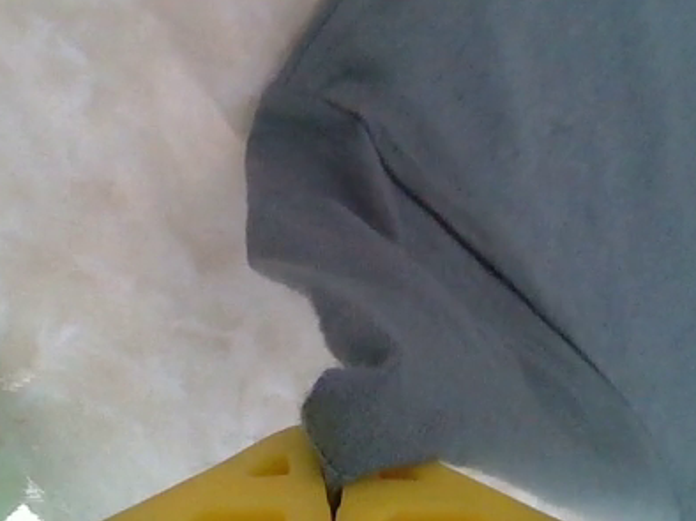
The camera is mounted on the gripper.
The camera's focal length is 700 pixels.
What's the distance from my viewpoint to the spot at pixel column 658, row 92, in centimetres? 26.3 cm
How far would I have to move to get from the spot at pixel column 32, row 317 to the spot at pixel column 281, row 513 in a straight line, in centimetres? 14.5 cm
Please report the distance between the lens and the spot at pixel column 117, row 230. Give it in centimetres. 19.8 cm
